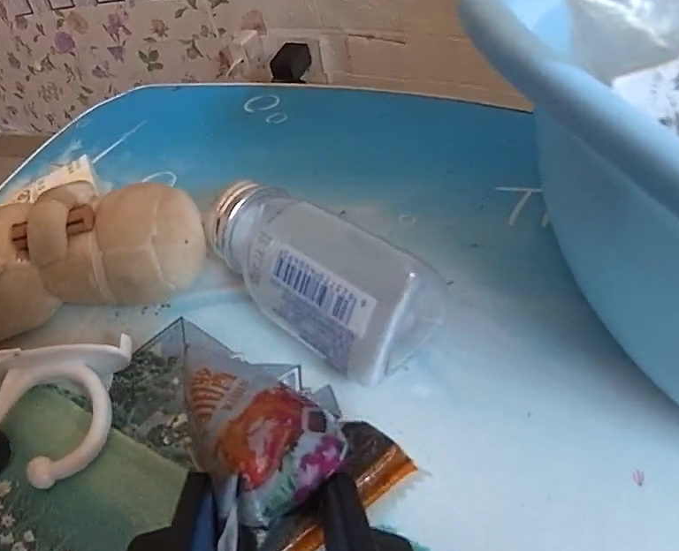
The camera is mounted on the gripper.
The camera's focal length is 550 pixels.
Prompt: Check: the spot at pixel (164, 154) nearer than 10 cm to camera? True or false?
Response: false

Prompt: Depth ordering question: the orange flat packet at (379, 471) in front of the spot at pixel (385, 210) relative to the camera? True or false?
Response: true

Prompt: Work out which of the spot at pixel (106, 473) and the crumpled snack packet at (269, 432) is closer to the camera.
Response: The crumpled snack packet at (269, 432) sits closer.

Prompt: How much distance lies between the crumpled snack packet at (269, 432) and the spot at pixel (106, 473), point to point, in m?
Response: Close to 0.068 m.

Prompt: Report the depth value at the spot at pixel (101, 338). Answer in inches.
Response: 7.3 in from the camera.

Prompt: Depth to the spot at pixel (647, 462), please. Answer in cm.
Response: Estimated at 13.2 cm.

